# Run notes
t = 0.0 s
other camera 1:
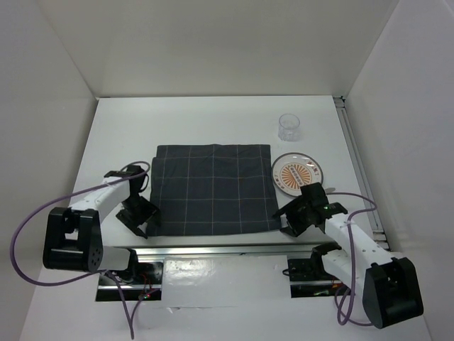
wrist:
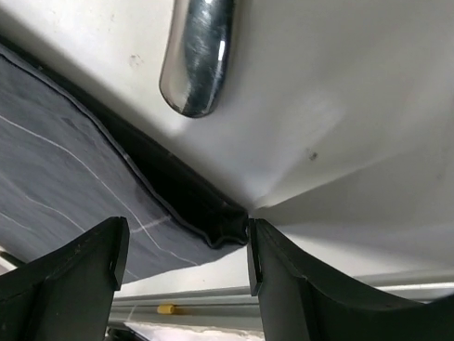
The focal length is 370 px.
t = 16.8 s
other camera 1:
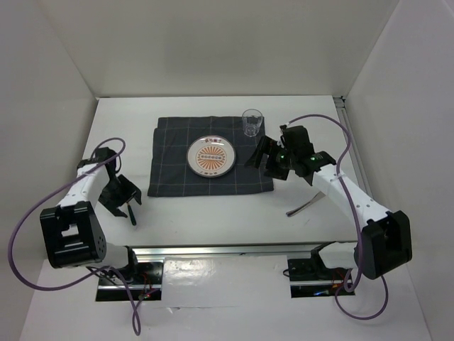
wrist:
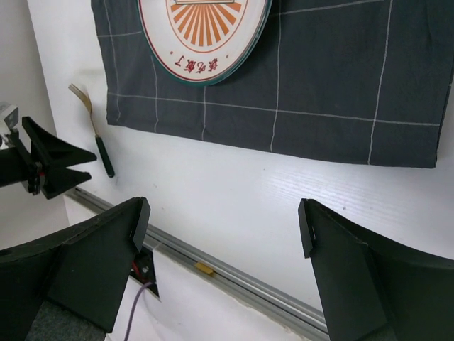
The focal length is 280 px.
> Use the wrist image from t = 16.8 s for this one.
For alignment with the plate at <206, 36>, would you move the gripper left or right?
left
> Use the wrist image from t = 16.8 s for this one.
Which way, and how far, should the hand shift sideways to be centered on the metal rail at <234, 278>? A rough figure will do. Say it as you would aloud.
seven millimetres right
